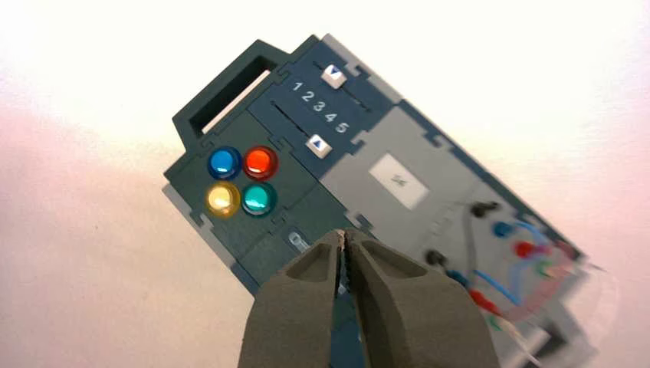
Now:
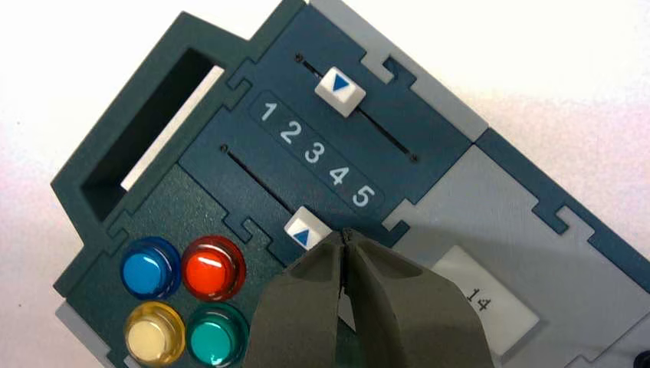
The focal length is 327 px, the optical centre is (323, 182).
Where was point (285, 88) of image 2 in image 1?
[306, 76]
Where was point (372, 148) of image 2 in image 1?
[347, 105]
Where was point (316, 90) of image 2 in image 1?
[322, 76]
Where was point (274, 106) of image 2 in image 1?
[300, 84]
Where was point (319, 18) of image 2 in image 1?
[325, 47]
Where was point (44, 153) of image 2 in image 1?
[135, 125]
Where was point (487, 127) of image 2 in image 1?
[402, 98]
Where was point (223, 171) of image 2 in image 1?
[271, 114]
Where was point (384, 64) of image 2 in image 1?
[355, 68]
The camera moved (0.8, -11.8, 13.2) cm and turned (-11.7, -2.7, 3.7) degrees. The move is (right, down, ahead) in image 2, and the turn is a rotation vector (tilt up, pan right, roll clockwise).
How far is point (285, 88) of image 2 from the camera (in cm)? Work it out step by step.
In image 1: (306, 76)
Lens distortion: small
With the camera's turn undone = (306, 76) rotated by (11.7, 2.7, -3.7) degrees = (311, -3)
Disparity in y = -3 - 88 = -91 px
Pixels from centre = -3 - 182 = -185 px
Depth = (focal length * move down - pixels from centre * move ahead) / disparity = (327 * (-11.8) - (-185) * 13.2) / (-91) = (-3858.6 - (-2442)) / (-91) = -1416.6 / (-91) = 15.6 cm
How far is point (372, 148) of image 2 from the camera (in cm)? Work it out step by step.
In image 1: (347, 105)
Lens distortion: small
With the camera's turn undone = (347, 105) rotated by (11.7, 2.7, -3.7) degrees = (357, 27)
Disparity in y = 27 - 148 = -121 px
Pixels from centre = 27 - 182 = -155 px
Depth = (focal length * move down - pixels from centre * move ahead) / disparity = (327 * (-11.8) - (-155) * 13.2) / (-121) = (-3858.6 - (-2046)) / (-121) = -1812.6 / (-121) = 15.0 cm
